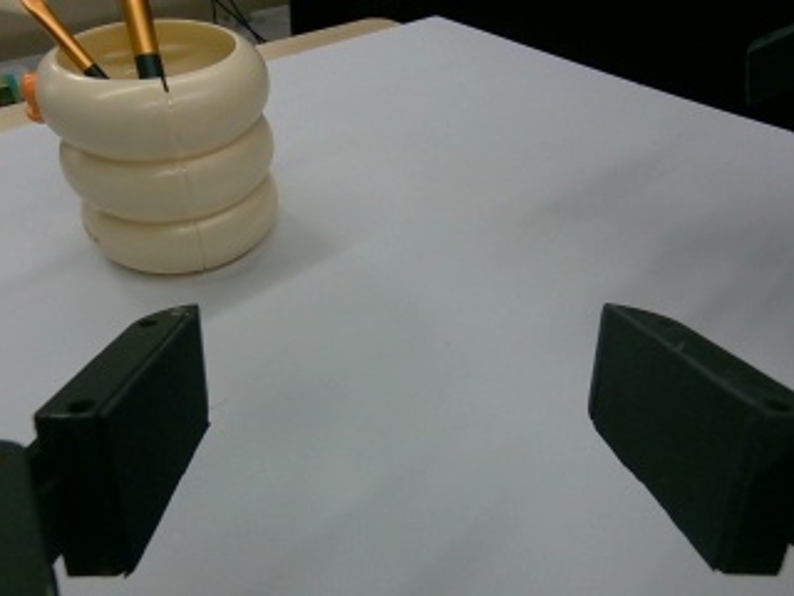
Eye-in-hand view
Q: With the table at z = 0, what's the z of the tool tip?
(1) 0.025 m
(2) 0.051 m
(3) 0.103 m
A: (3)
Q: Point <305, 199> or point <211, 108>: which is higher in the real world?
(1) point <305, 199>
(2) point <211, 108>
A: (2)
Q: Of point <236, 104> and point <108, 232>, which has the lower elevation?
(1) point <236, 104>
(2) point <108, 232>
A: (2)
